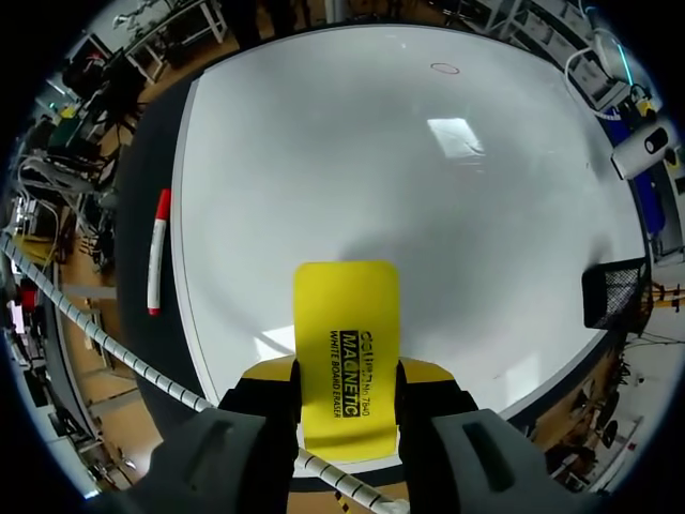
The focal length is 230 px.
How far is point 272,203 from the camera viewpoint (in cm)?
18.3

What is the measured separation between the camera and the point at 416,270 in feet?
0.566

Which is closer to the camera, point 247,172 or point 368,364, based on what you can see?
point 368,364

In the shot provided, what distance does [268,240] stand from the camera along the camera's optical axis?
18.0cm

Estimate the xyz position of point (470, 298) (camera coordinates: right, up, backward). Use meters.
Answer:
(0.102, -0.030, -0.168)

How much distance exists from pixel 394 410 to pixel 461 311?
113 mm

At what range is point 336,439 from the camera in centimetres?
8.2

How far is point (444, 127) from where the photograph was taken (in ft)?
0.615

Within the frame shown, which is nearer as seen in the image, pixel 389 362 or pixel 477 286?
pixel 389 362

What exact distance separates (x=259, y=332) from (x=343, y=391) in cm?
11.0

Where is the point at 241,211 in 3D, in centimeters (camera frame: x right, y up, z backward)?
(-9.6, 4.6, -18.4)

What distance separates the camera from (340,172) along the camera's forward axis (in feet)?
0.604

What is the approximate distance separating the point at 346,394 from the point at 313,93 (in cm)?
27.2

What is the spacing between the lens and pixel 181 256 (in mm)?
182

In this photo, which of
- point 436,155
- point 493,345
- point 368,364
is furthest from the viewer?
point 436,155

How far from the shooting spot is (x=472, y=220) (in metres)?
0.175

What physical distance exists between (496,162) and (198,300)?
0.326 meters

